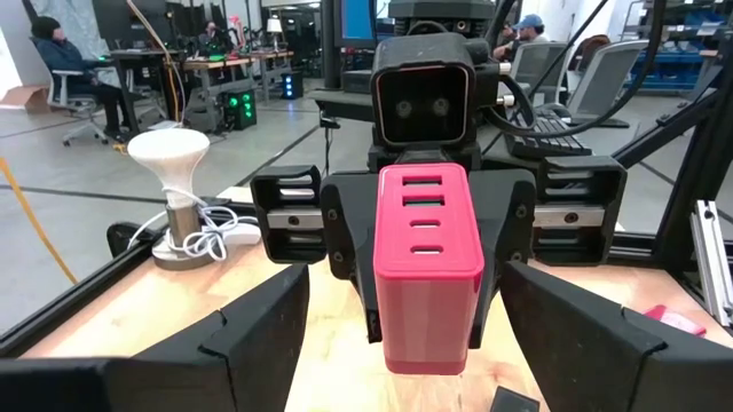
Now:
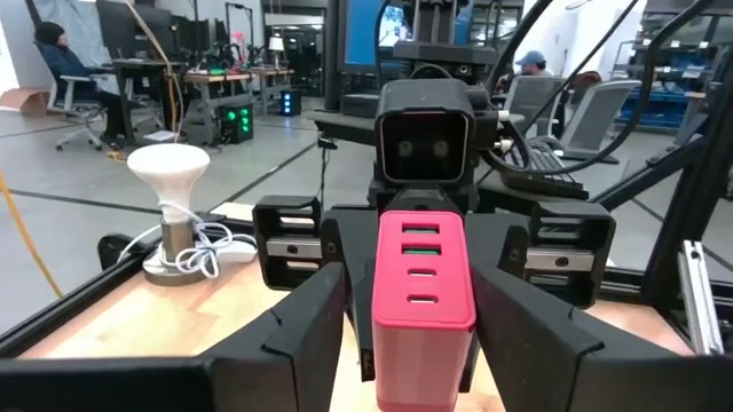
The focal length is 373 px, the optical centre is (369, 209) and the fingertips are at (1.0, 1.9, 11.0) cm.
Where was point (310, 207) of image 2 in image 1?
[310, 176]
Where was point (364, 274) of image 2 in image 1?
[367, 236]
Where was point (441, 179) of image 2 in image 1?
[443, 139]
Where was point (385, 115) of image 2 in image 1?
[381, 72]
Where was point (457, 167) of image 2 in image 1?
[459, 126]
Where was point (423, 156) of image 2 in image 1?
[422, 116]
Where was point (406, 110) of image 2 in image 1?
[402, 66]
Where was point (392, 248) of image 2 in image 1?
[393, 202]
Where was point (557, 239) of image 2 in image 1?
[565, 196]
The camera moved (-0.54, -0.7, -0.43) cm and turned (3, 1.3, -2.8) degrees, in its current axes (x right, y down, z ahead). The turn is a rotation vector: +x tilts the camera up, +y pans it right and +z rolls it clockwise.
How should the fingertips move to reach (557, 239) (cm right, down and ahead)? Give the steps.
In image 1: (565, 196)
Lens distortion: small
Without the rotation = (565, 196) rotated by (-3, -1.3, 2.8) degrees = (554, 225)
Shift in y = 225 - 239 = -14 px
Pixels from centre = 225 - 209 = 16 px
Depth = (focal length * move down - pixels from centre * move ahead) / shift = (373 * (-0.7) - 16 * (-0.43)) / (-14) = (-261.1 - (-6.88)) / (-14) = -254.22 / (-14) = 18.2 cm
Right of the camera = (x - centre x) * depth / focal length = (557 - 369) * 18.2 / 373 = 9.2 cm
Down from the camera = (y - centre y) * depth / focal length = (239 - 209) * 18.2 / 373 = 1.5 cm
From the fingertips = (right, down, depth) - fingertips = (9.2, 1.5, 18.2) - (1.0, 1.9, 11.0) = (8.2, -0.4, 7.2) cm
Between the fingers? no
